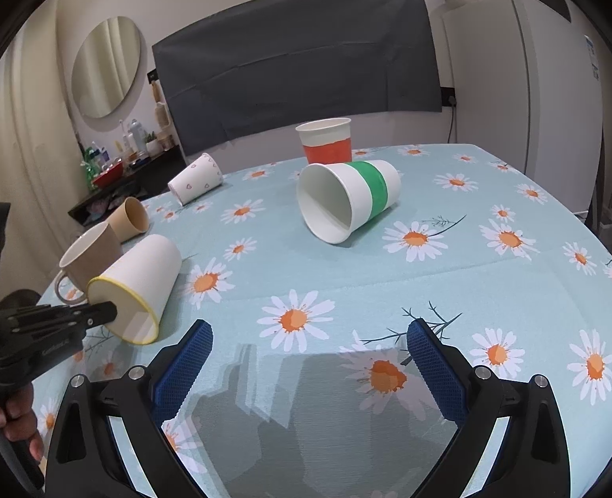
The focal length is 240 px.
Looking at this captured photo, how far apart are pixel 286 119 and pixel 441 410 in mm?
1008

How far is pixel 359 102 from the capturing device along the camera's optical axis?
0.820m

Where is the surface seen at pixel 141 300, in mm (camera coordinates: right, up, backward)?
(-121, -37, -147)

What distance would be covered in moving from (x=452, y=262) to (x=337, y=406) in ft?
0.472

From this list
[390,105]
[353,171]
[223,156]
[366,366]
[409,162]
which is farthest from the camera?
[223,156]

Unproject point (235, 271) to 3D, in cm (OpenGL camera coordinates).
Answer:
(-6.7, -2.1, -22.5)

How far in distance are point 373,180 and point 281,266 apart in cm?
11.4

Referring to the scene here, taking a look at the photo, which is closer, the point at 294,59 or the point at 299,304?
the point at 299,304

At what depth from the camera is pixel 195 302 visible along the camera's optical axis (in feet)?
0.655

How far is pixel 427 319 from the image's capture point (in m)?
0.143

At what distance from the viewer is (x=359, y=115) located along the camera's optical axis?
0.857 metres

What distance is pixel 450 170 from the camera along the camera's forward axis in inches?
12.85

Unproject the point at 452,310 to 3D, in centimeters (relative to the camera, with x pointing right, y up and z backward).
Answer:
(10.2, -4.2, -14.3)

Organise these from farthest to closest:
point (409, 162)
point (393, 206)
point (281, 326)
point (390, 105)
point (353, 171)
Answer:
point (390, 105) → point (409, 162) → point (393, 206) → point (353, 171) → point (281, 326)

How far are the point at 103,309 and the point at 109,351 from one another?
51 mm

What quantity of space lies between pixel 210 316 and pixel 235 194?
9.94 inches

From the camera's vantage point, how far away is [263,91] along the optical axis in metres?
0.808

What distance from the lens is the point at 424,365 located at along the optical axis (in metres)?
0.087

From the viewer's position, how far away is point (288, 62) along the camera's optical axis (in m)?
0.733

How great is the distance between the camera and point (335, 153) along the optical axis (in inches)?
11.12

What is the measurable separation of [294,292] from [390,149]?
0.388 metres

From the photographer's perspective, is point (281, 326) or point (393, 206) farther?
point (393, 206)

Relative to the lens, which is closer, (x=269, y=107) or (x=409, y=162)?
(x=409, y=162)
